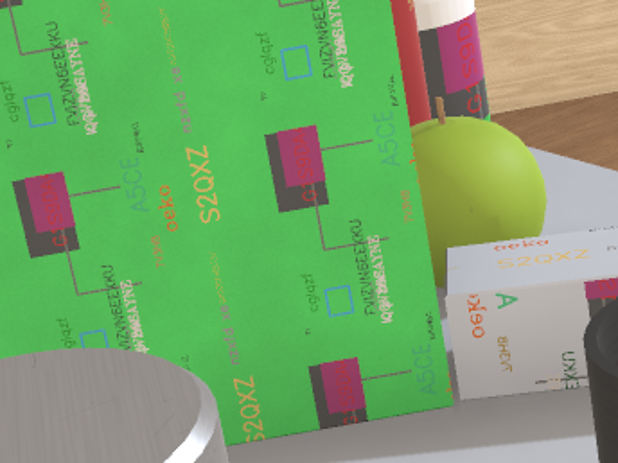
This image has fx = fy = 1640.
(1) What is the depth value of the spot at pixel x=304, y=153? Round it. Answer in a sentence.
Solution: The camera is separated from the spot at pixel x=304, y=153 by 50 centimeters.
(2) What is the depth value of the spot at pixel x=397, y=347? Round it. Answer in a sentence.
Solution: Measured from the camera, the spot at pixel x=397, y=347 is 52 centimeters away.
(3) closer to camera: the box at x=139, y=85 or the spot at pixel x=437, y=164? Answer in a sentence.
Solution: Comparing how far the box at x=139, y=85 and the spot at pixel x=437, y=164 are from the camera, the nearer is the box at x=139, y=85.
